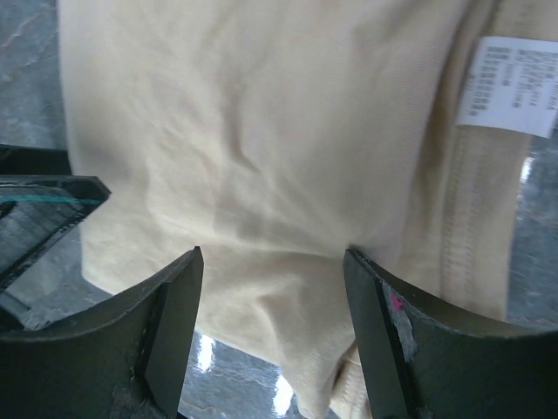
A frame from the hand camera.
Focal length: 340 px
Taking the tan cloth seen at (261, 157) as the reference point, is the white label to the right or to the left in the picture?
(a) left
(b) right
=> (b) right
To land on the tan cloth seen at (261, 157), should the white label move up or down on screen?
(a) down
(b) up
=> (a) down
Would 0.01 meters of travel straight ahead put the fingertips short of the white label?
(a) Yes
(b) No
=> (a) Yes
